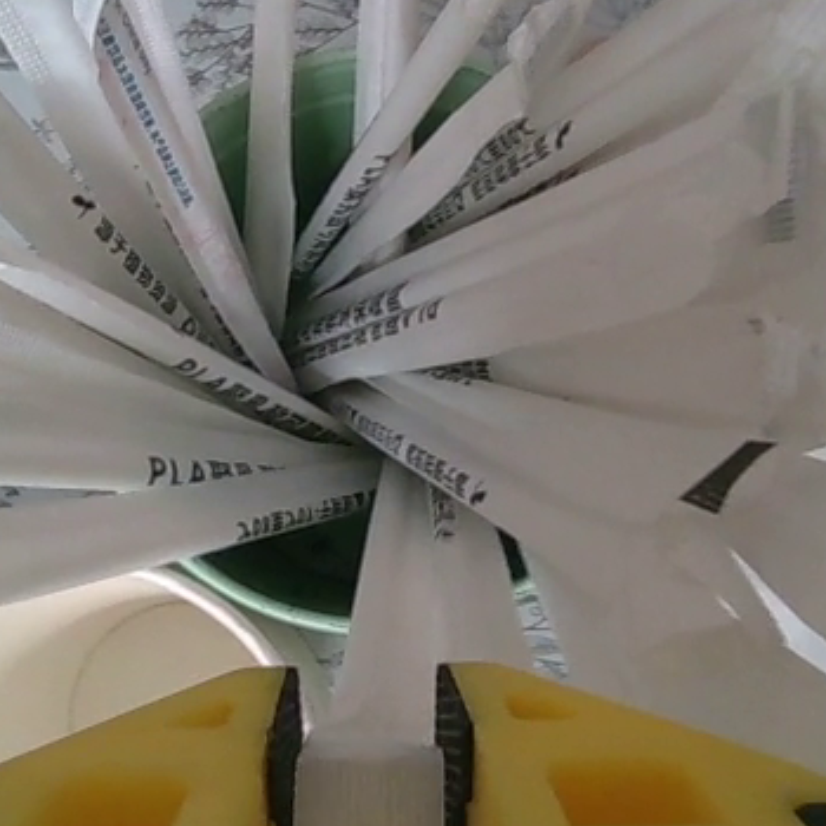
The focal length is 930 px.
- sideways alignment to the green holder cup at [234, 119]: 0.02 m to the left
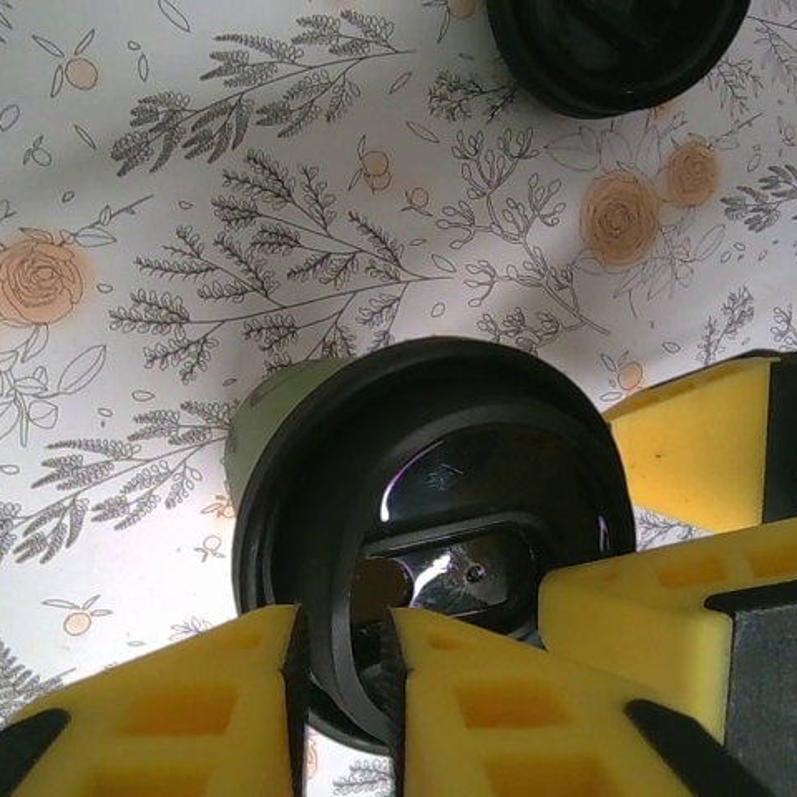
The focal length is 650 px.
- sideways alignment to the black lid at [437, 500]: 0.02 m to the right
